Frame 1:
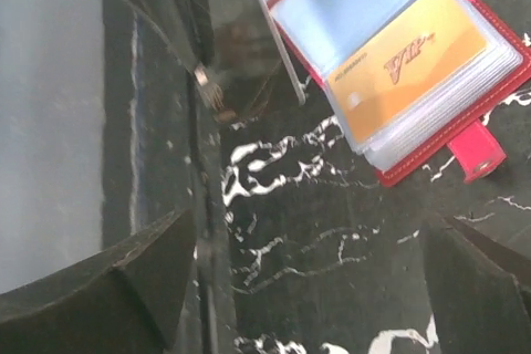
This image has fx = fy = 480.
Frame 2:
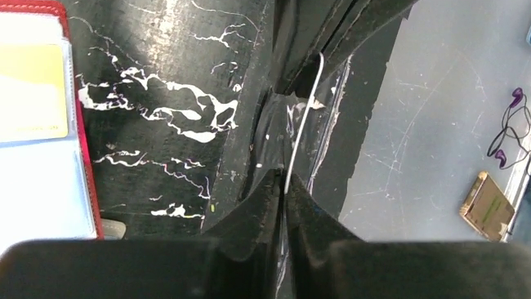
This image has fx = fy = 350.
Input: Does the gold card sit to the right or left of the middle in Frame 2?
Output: Left
